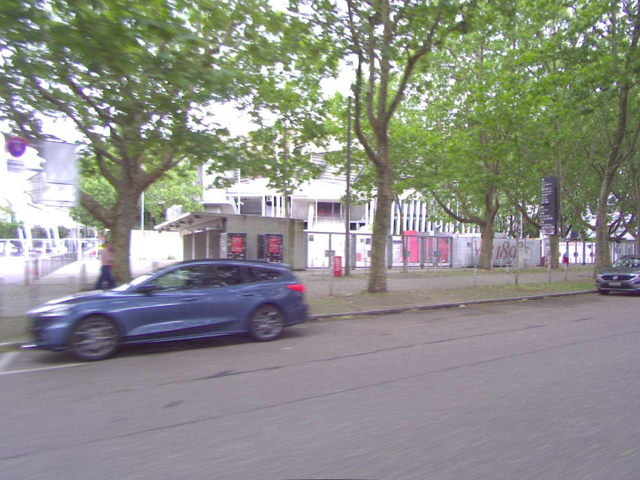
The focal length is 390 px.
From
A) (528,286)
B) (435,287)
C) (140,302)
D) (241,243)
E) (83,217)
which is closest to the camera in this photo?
(140,302)

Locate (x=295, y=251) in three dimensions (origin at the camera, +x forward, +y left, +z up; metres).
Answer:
(25.91, 1.64, -0.71)

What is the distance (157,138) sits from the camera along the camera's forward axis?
38.2ft

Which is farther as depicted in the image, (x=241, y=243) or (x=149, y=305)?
(x=241, y=243)

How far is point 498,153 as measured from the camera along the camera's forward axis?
16000 millimetres

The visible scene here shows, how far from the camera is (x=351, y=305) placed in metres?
10.7

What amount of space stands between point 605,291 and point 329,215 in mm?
65148

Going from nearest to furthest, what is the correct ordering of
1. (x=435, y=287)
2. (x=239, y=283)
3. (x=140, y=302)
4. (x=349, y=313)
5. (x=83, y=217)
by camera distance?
(x=140, y=302)
(x=239, y=283)
(x=349, y=313)
(x=435, y=287)
(x=83, y=217)

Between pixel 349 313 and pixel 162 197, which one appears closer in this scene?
pixel 349 313

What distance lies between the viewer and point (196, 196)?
263 ft

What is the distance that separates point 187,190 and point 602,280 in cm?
6264

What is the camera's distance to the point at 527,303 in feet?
38.4

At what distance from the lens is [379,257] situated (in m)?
12.9

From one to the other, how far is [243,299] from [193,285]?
2.88 ft

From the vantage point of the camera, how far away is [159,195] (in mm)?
67367

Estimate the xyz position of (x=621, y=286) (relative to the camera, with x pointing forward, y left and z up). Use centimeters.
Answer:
(1475, -1153, -170)

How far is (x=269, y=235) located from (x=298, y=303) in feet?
53.4

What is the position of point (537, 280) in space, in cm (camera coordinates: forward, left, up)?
(1806, -1015, -182)

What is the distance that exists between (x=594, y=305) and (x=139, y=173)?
17284 mm

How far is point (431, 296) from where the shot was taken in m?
12.6

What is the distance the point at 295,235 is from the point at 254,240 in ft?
9.39

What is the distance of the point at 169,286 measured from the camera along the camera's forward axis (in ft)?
21.1

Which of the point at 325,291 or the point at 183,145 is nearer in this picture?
the point at 183,145
